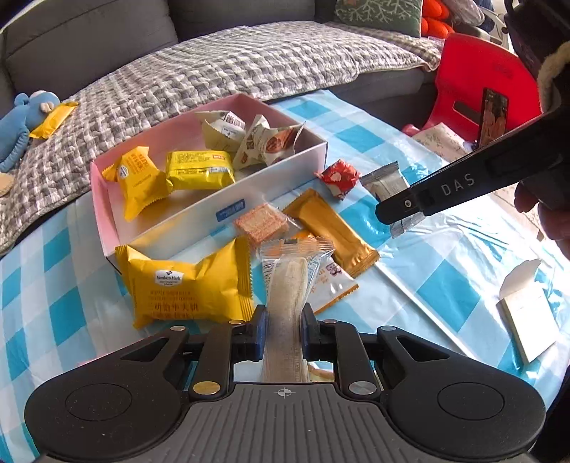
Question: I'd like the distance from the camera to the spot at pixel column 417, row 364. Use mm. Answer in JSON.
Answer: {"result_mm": 66}

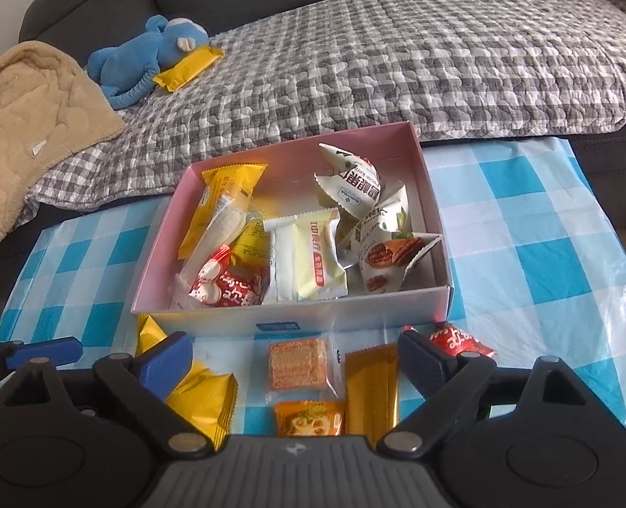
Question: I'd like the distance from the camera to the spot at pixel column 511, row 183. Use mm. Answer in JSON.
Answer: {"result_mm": 311}

